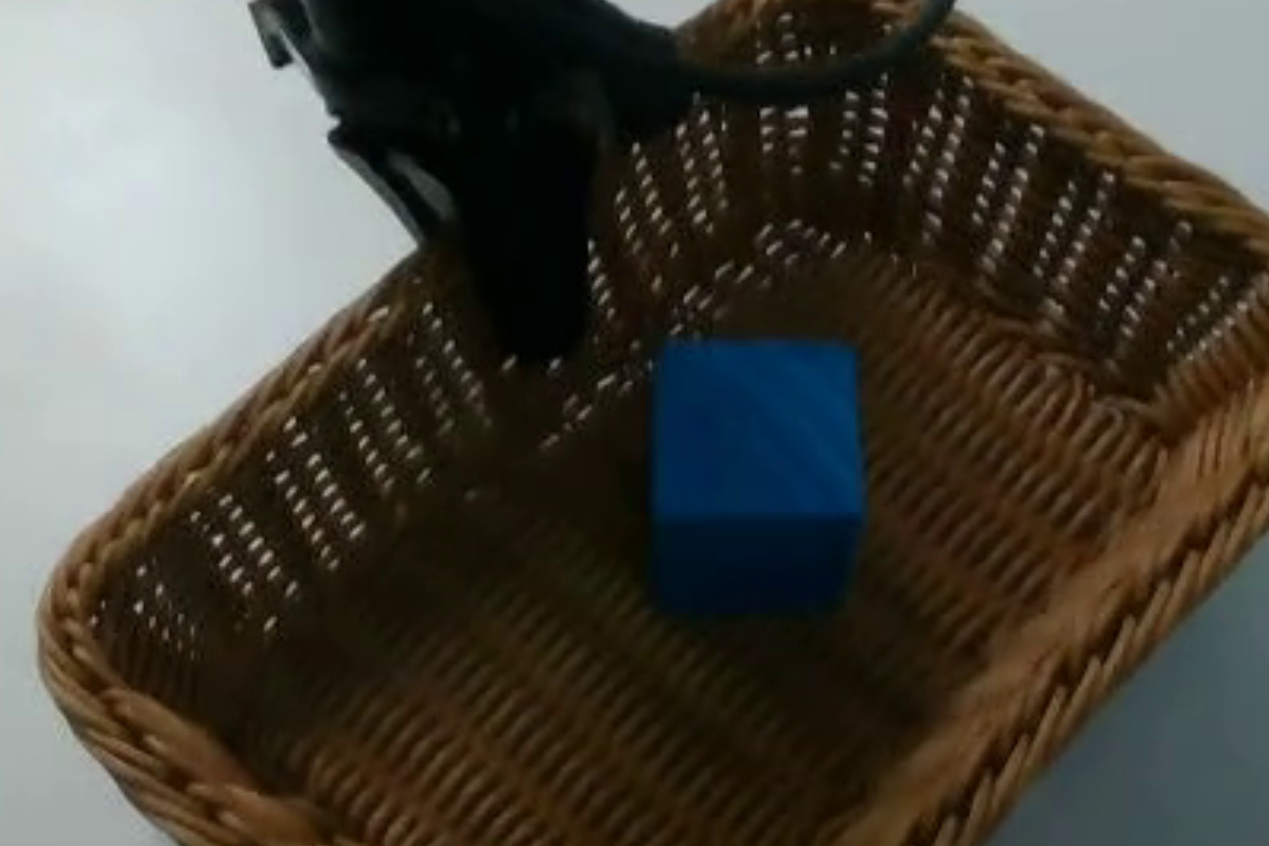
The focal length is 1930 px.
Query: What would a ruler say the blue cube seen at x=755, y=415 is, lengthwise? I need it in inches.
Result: 2.8 in
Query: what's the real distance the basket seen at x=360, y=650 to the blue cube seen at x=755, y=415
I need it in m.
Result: 0.120 m
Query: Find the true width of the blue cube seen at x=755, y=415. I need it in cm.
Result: 5.0 cm
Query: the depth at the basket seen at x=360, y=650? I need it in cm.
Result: 50.7 cm
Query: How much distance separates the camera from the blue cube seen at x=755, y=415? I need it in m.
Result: 0.475 m
